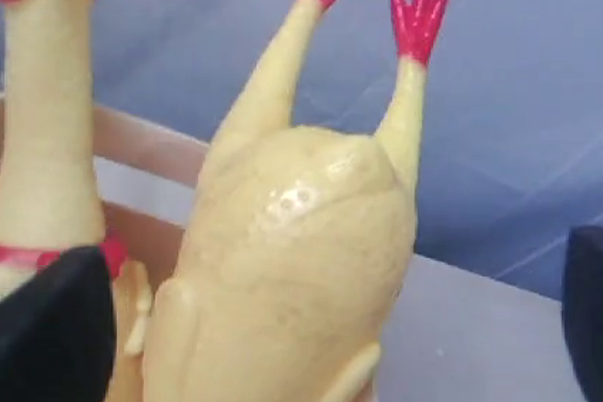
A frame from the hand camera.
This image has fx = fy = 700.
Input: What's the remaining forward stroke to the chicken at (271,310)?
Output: The chicken at (271,310) is 0.09 m ahead.
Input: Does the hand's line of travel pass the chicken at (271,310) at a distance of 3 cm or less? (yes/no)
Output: no
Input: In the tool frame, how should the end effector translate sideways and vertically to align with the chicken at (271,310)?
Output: Move the gripper 0.02 m left and 0.07 m down.
